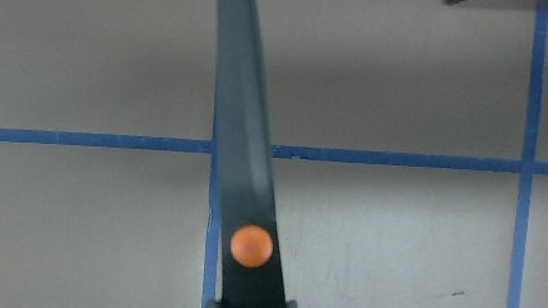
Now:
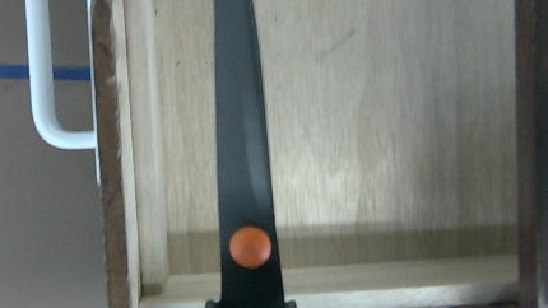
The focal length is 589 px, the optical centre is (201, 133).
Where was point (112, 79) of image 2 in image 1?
out of view
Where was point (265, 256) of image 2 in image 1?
moved
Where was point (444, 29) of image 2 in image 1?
out of view
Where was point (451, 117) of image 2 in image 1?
out of view
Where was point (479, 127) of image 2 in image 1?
out of view
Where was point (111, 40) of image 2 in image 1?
out of view
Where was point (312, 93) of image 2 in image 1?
out of view
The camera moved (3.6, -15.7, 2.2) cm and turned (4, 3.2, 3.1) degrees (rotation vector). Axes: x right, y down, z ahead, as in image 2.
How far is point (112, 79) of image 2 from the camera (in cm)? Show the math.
Match in image 1: out of view, so can't triangulate
Depth ≈ 24.3 cm
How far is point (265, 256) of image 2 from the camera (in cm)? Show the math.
Match in image 1: it moved, so can't triangulate
Depth ≈ 14.6 cm
